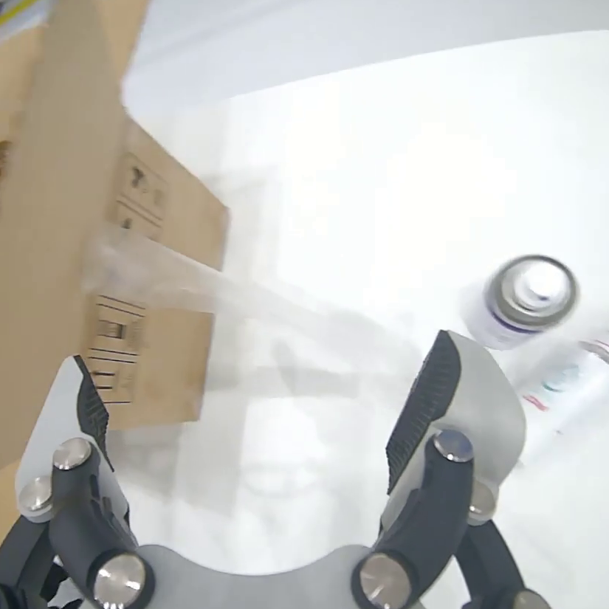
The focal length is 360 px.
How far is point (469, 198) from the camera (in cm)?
30.6
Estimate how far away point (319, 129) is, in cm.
38.1
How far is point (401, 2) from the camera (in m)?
1.041
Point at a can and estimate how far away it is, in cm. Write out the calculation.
Position in the image: (531, 294)
Opposite edges: (501, 265), (537, 334)
Apparent size = √((537 - 501)² + (334 - 265)²) = 78 px
True size ≈ 4.3 cm
Depth = focal length · true size / apparent size = 360 · 4.3 / 78 = 19.8 cm
